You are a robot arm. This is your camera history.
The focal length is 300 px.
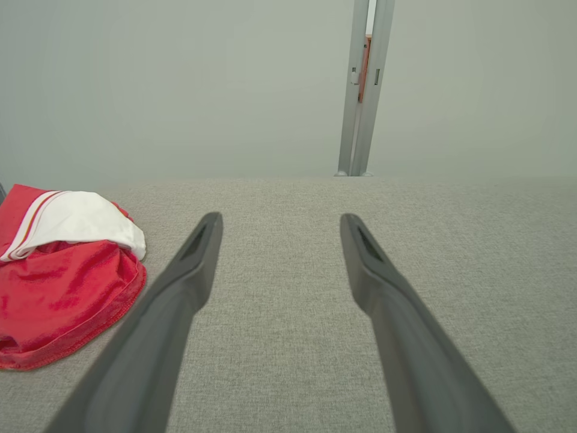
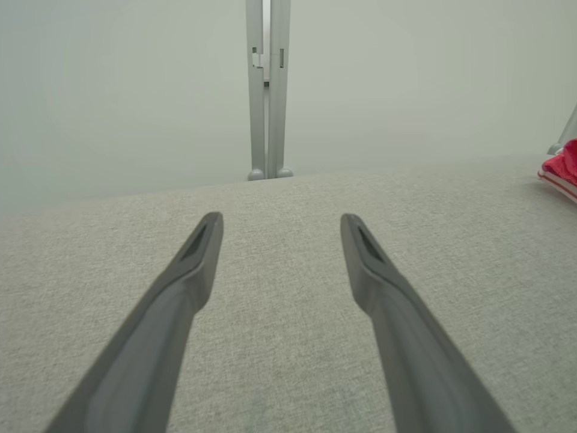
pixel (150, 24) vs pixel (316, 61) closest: Pixel (150, 24)
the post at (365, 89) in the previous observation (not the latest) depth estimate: 70 cm
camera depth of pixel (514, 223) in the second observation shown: 32 cm
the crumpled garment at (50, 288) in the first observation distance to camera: 24 cm
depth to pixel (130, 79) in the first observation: 66 cm
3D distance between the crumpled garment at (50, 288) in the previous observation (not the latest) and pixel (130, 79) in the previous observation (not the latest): 60 cm
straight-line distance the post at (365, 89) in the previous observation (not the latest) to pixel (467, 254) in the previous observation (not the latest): 51 cm
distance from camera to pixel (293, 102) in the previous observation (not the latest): 71 cm
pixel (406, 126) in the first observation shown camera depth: 74 cm
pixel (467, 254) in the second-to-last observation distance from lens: 32 cm
